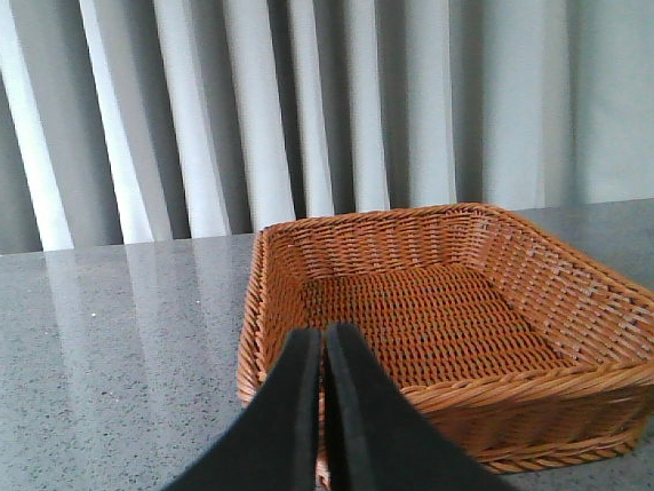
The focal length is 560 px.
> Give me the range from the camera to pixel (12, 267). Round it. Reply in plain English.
Roughly 72 cm.
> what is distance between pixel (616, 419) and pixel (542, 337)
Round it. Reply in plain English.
Roughly 13 cm in a straight line.
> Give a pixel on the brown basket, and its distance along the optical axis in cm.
(446, 305), 47 cm
